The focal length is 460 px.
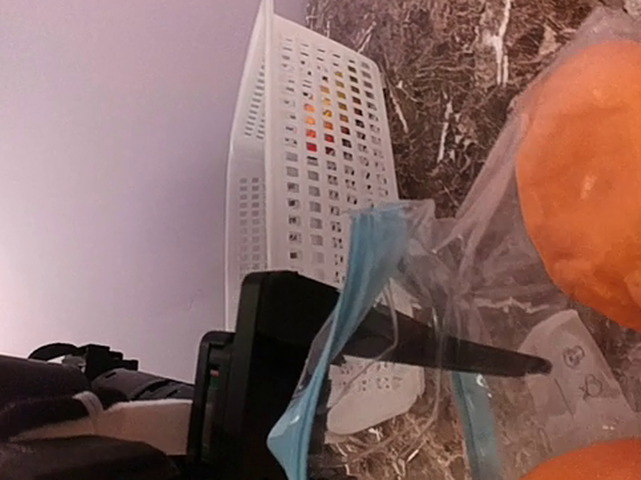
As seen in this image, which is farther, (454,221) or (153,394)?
(454,221)

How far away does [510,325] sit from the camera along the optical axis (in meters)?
0.194

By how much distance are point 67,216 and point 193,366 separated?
32.9cm

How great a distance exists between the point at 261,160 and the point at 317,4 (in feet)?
0.817

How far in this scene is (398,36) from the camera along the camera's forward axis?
33.7 centimetres

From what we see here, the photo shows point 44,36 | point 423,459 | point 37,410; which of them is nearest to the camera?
point 37,410

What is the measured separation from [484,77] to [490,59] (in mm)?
11

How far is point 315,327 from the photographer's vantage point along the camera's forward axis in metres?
0.129

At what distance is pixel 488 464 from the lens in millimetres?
206

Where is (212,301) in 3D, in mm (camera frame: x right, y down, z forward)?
(-179, 100, 733)

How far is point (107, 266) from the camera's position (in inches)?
26.67

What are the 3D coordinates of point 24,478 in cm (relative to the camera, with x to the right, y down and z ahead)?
(-5.1, 4.1, 5.9)

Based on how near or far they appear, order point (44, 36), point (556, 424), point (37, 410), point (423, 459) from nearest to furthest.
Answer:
1. point (37, 410)
2. point (556, 424)
3. point (423, 459)
4. point (44, 36)

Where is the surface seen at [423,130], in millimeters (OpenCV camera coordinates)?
(70, -74, 300)

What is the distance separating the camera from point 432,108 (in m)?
0.287

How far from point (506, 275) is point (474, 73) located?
0.393 feet

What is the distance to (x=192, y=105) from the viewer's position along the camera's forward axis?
2.227ft

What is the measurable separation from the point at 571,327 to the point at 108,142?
680mm

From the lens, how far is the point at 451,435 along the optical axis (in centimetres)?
23.9

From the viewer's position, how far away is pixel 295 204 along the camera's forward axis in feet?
0.870

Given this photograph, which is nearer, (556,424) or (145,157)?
(556,424)

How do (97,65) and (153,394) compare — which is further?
(97,65)

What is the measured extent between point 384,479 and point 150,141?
0.584m
